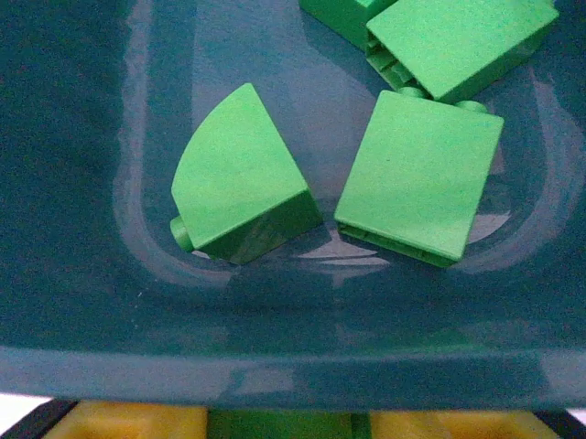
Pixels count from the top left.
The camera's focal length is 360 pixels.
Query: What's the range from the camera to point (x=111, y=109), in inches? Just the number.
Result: 4.8
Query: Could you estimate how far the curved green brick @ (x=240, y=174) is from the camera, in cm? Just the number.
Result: 8.1
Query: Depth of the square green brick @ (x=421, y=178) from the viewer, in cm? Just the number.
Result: 8.8
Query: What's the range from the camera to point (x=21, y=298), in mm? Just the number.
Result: 67
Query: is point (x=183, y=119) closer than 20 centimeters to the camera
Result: yes
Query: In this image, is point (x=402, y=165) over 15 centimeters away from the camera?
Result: no
